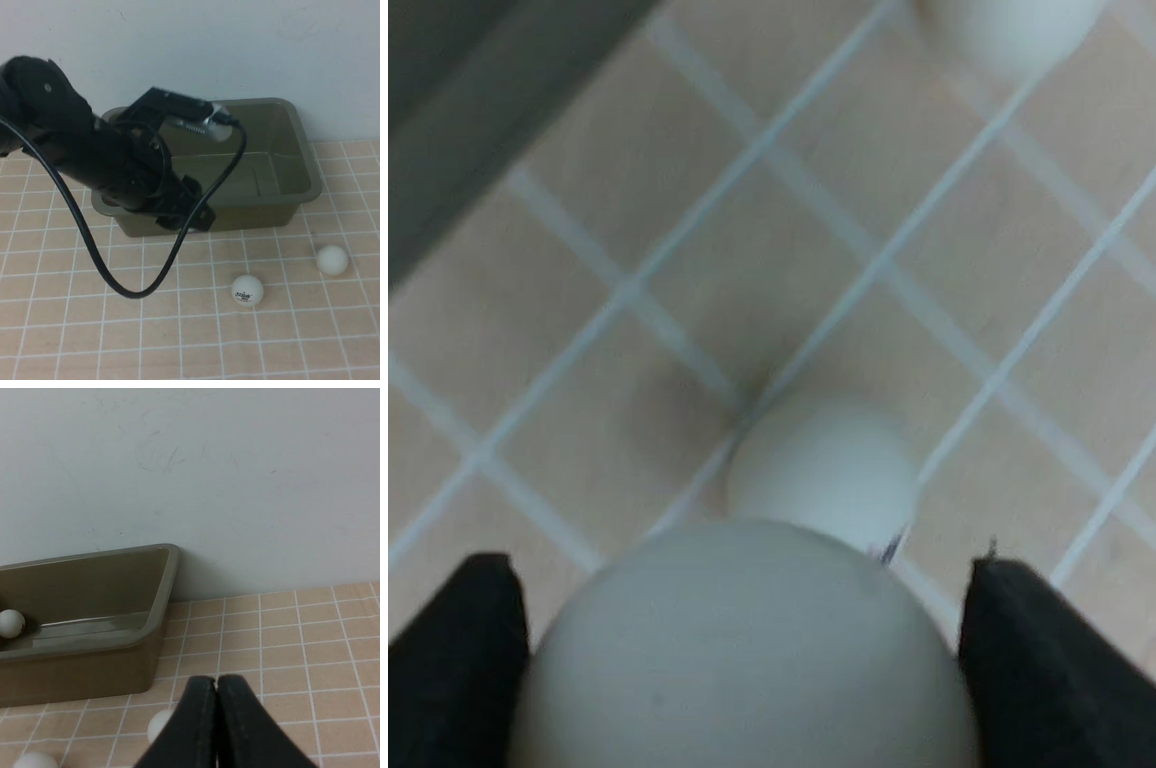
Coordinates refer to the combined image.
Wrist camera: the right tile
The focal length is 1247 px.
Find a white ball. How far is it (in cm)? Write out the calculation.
Position in the image: (741, 684)
Edge pixels: (528, 672), (960, 672)
Span in pixels = 960 − 528 = 432 px
Physical span ≈ 3.5 cm
Depth = focal length × physical span / span in pixels = 1247 × 3.5 / 432 = 10.1 cm
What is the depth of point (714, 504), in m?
0.28
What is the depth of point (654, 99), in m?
0.29
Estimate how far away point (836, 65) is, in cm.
30.3
